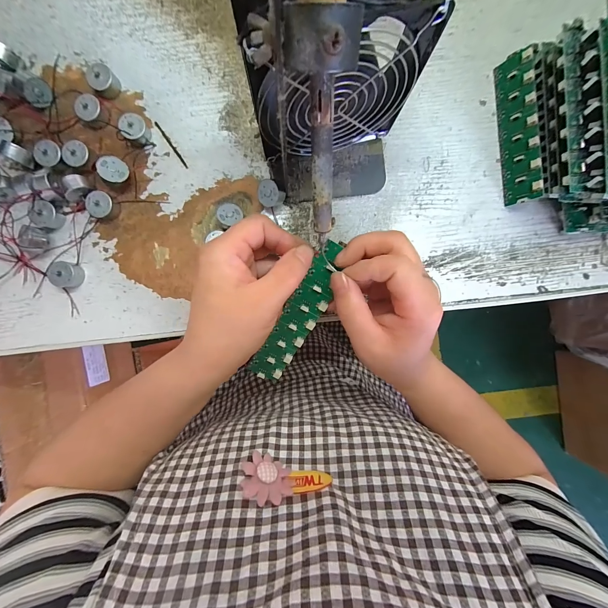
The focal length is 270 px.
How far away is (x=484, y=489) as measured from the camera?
0.194 m

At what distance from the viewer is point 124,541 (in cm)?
15.8

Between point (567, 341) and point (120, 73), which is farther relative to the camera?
point (567, 341)

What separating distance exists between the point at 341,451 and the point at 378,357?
8.3 centimetres

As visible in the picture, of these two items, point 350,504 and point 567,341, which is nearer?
point 350,504

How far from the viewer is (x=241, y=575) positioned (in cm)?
14.9

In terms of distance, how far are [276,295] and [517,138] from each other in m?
0.278

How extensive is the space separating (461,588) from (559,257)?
0.951 feet

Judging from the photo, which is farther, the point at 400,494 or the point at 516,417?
the point at 516,417

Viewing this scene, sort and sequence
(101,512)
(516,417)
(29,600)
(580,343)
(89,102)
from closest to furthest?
(29,600) < (101,512) < (89,102) < (580,343) < (516,417)

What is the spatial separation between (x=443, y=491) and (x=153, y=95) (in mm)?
418

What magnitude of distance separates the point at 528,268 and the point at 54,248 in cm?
45.9

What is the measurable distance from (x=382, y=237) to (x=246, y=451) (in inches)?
7.49

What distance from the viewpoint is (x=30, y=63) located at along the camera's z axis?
25.5cm

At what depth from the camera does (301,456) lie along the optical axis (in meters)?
0.216

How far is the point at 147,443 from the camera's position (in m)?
0.211

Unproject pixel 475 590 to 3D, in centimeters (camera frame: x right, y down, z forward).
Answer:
(9.5, 15.8, 14.9)

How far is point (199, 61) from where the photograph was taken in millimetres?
260

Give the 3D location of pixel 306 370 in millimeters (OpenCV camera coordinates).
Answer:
(4, 94, 381)

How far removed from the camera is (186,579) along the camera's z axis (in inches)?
5.74

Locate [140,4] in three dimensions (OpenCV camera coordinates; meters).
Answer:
(-0.156, -0.286, 0.259)

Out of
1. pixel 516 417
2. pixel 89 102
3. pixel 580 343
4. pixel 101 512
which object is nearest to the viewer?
pixel 101 512

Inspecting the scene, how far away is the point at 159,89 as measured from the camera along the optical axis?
261 mm
